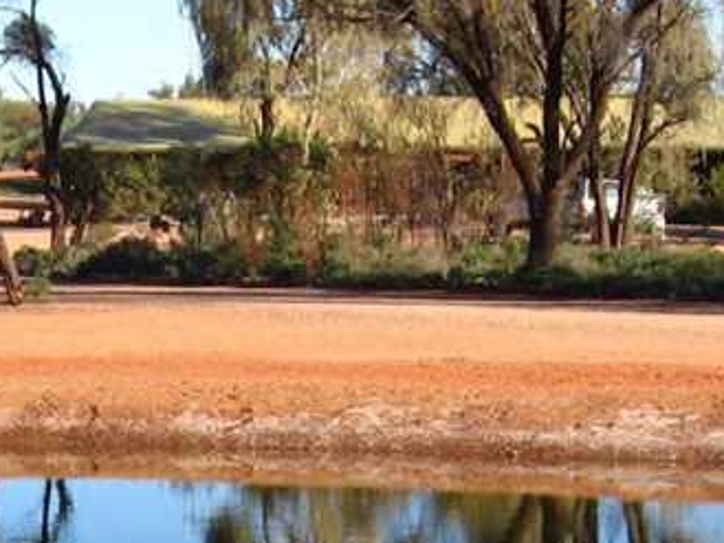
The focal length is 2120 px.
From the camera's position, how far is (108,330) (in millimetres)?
27017

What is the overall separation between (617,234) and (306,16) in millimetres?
9800

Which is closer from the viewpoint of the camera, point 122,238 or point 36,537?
point 36,537

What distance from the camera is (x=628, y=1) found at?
35.6 meters

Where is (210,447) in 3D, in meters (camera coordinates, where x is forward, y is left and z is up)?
(20.53, 1.47, -1.70)

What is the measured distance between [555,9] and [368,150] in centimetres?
581

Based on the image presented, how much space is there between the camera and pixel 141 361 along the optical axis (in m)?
23.5

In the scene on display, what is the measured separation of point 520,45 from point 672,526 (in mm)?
17964

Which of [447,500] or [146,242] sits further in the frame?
[146,242]

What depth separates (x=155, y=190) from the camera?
1592 inches

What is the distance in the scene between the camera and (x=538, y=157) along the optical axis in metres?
43.0

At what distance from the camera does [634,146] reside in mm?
41826

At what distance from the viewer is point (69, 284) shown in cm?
3596

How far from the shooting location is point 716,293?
3187cm

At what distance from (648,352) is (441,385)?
3881mm

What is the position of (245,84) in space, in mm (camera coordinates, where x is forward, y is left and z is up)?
(41232, 2268, 3642)

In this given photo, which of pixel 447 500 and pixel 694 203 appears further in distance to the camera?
pixel 694 203

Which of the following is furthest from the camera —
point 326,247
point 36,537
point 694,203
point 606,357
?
point 694,203

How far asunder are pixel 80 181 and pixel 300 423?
22415 mm

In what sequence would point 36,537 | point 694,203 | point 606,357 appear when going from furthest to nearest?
point 694,203 > point 606,357 > point 36,537

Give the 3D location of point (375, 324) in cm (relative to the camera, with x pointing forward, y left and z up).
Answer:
(2780, -17, -69)

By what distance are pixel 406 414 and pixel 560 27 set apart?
13.9 m

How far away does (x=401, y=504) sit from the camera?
726 inches
